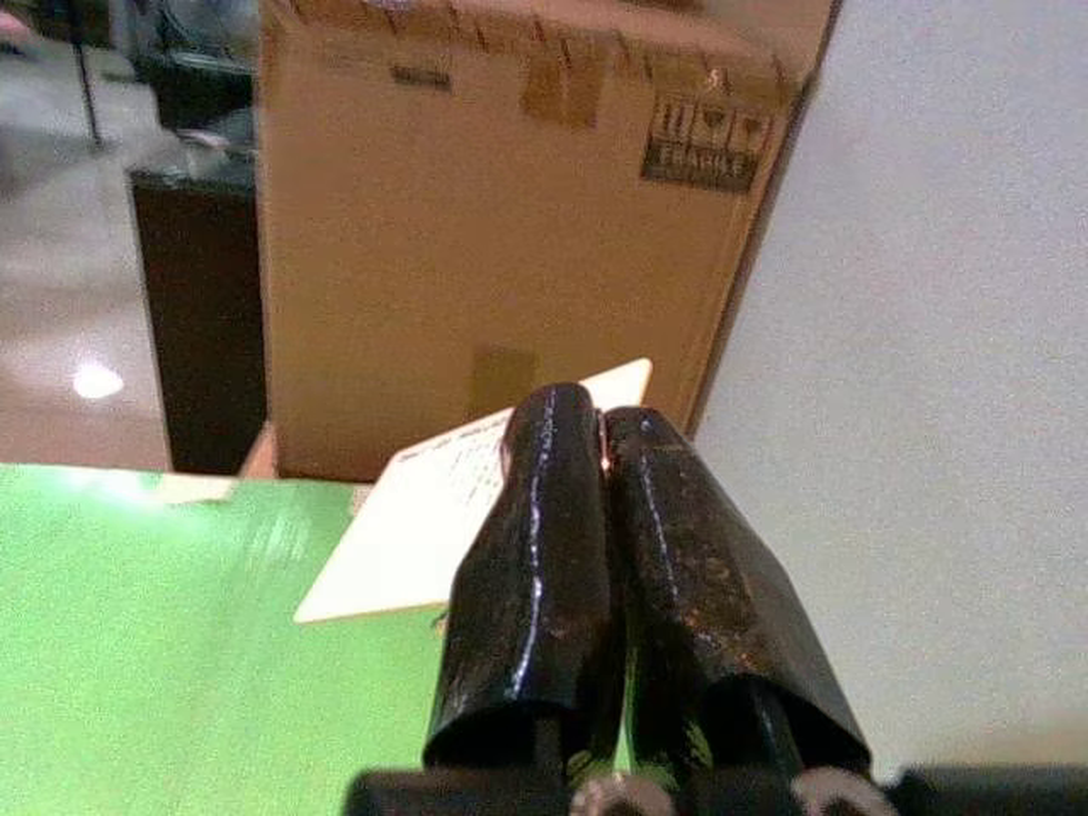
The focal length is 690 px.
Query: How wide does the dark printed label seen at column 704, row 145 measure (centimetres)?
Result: I'd estimate 4.9cm.
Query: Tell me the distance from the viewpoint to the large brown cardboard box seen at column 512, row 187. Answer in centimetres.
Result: That's 42.9cm.
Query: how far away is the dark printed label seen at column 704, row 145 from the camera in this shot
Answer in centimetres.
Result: Maybe 42.9cm.
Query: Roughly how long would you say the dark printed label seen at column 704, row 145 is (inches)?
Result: I'd put the dark printed label seen at column 704, row 145 at 2.9in.
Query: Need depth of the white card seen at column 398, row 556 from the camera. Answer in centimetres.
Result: Approximately 14.9cm.
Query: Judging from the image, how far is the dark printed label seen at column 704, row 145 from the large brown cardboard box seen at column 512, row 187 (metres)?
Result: approx 0.122m
